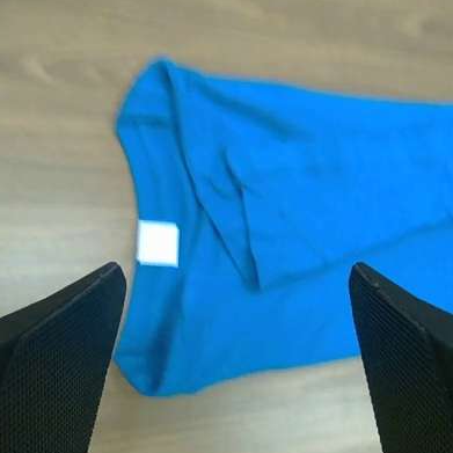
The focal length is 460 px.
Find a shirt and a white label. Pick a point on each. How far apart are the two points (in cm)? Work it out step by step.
Shirt: at (366, 199), depth ≈ 33.1 cm
White label: at (158, 243), depth ≈ 28.2 cm
Difference in the image plane ≈ 14.5 cm
Depth difference = 33.1 - 28.2 = 4.9 cm
Total distance = sqrt(difference in the image plane^2 + depth difference^2) = sqrt(14.5^2 + 4.9^2) = 15.3 cm
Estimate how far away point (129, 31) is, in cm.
30.9
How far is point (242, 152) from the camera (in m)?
0.311
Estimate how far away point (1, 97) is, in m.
0.276
